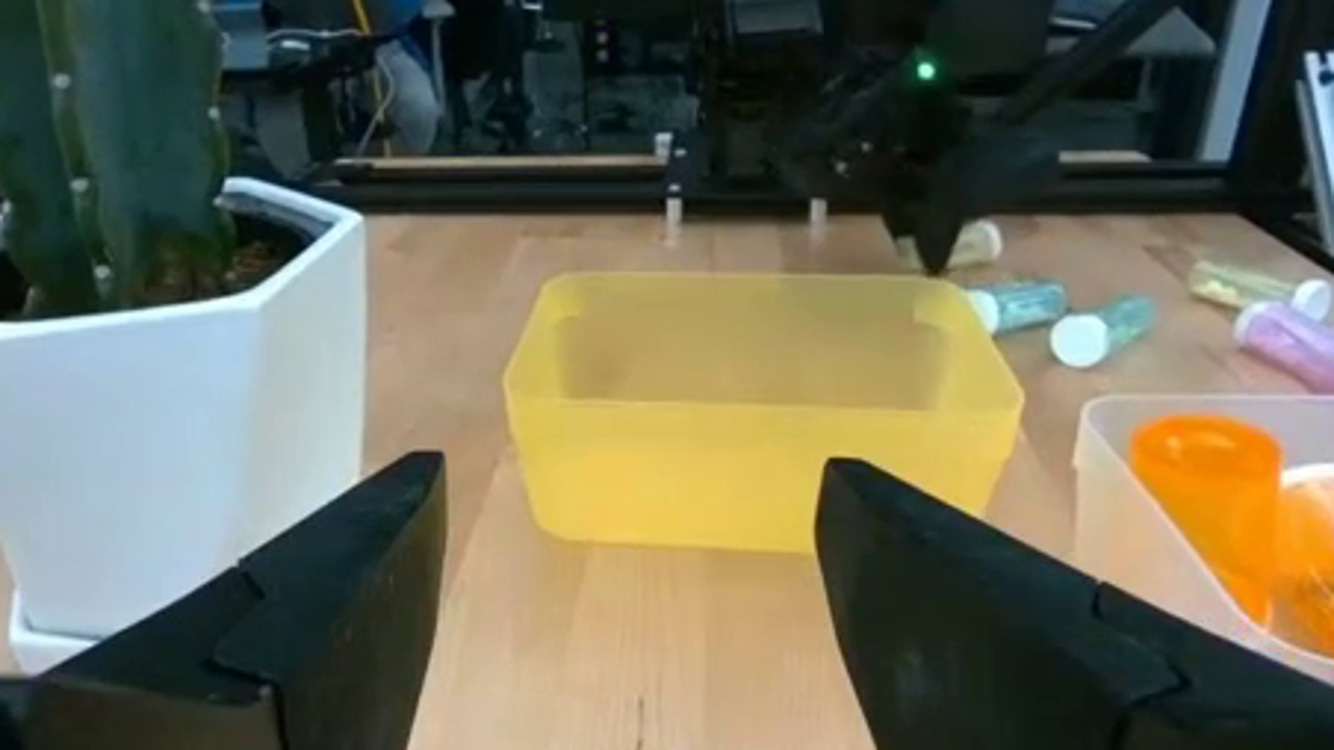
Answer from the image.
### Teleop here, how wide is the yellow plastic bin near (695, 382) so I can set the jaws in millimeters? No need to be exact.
about 179 mm

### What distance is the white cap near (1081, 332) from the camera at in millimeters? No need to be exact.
about 481 mm

